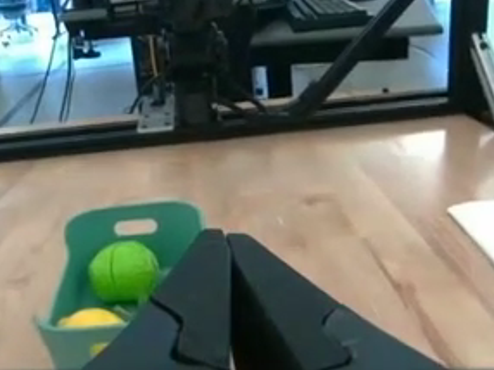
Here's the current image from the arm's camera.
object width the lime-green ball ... 1.9in
